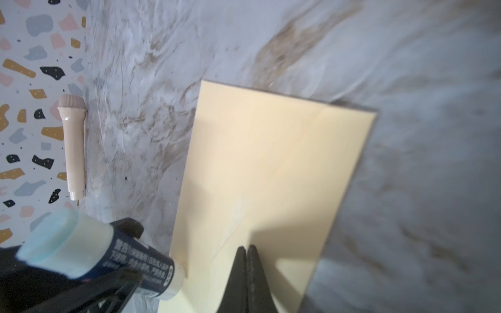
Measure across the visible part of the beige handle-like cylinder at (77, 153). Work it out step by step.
Actual size ≈ 20.4 cm
Endpoints: (71, 107), (83, 197)
Apparent size = √((83 - 71)² + (197 - 107)²) = 91 px
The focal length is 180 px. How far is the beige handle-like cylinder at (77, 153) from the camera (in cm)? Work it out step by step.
Distance = focal length × actual size / apparent size = 180 × 20.4 / 91 = 40.4 cm
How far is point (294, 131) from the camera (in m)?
0.083
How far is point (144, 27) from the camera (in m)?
0.200
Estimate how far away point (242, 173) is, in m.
0.103
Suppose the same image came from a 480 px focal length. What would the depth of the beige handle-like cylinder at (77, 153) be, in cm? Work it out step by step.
Distance = focal length × actual size / apparent size = 480 × 20.4 / 91 = 107.6 cm
